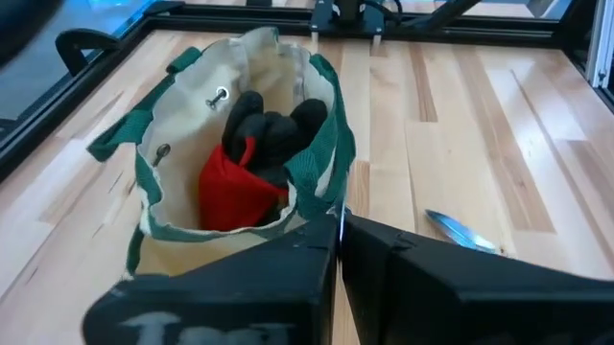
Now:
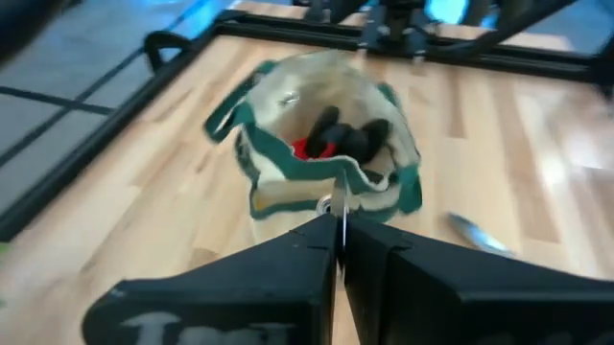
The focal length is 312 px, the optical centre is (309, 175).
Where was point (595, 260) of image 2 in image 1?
[597, 247]
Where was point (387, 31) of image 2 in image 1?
[340, 10]
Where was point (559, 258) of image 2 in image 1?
[556, 249]
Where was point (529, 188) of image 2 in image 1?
[512, 170]
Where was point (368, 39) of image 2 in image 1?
[319, 21]
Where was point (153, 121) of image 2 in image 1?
[72, 135]
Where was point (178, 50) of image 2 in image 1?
[100, 50]
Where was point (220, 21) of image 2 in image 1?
[151, 14]
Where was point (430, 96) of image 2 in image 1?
[393, 77]
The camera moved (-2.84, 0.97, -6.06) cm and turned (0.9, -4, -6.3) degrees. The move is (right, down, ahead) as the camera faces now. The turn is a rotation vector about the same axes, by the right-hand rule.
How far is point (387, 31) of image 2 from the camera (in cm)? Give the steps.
In image 1: (340, 10)
Lens distortion: small
Without the rotation = (340, 10) rotated by (-0.9, 4, 6.3) degrees = (380, 20)
Disparity in y = 20 - 31 = -11 px
Pixels from centre = 20 - 175 = -155 px
Depth = (focal length · move down - pixels from centre · move ahead) / disparity = (312 · 0.97 - (-155) · (-6.06)) / (-11) = (302.64 - 939.3) / (-11) = -636.66 / (-11) = 57.9 cm
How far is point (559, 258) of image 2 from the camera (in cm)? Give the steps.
In image 1: (556, 249)
Lens distortion: small
Without the rotation = (556, 249) rotated by (-0.9, 4, 6.3) degrees = (584, 289)
Disparity in y = 289 - 258 = 31 px
Pixels from centre = 289 - 175 = 114 px
Depth = (focal length · move down - pixels from centre · move ahead) / disparity = (312 · 0.97 - 114 · (-6.06)) / 31 = (302.64 - (-690.84)) / 31 = 993.48 / 31 = 32.0 cm
